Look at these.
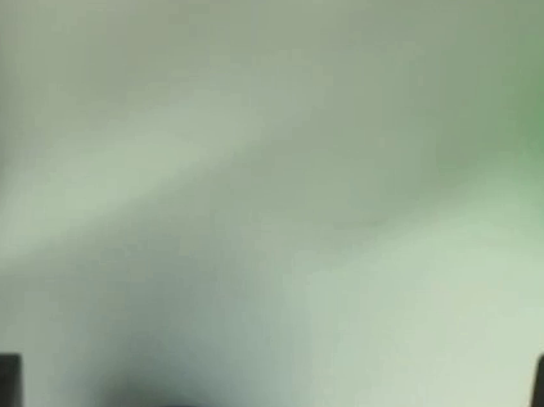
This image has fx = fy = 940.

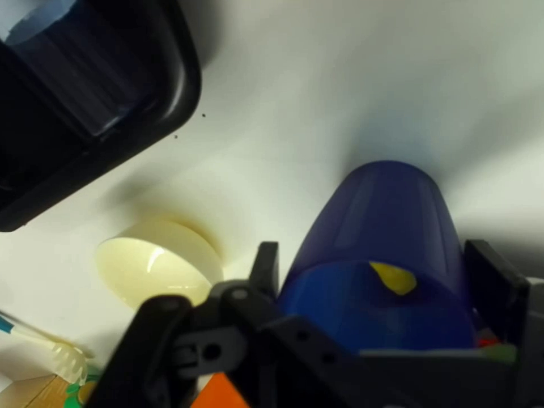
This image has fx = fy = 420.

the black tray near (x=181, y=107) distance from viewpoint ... 17.1 cm
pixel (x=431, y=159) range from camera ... 18.8 cm
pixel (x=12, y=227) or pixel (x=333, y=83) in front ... pixel (x=333, y=83)
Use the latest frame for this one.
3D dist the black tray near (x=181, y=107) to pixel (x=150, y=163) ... 8.1 cm
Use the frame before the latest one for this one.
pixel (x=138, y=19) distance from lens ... 20.9 cm
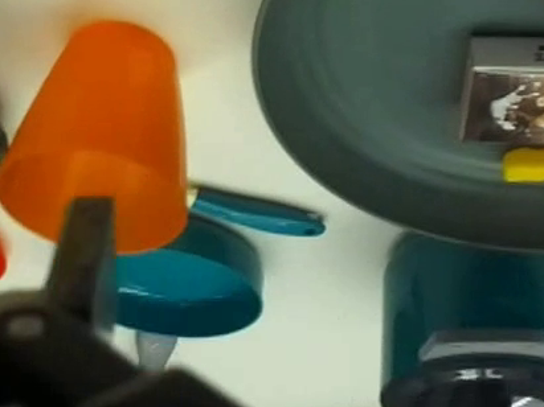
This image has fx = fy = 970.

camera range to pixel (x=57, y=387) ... 10.1 cm
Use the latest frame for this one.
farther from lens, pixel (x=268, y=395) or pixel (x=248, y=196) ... pixel (x=268, y=395)
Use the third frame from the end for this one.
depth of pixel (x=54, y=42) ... 20.9 cm
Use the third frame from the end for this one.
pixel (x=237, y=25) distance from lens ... 21.2 cm
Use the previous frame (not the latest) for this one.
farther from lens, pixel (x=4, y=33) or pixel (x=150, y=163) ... pixel (x=150, y=163)
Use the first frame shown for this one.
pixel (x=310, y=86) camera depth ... 21.7 cm
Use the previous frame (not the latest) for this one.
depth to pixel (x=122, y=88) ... 18.7 cm
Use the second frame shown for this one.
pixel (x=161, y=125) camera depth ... 18.1 cm
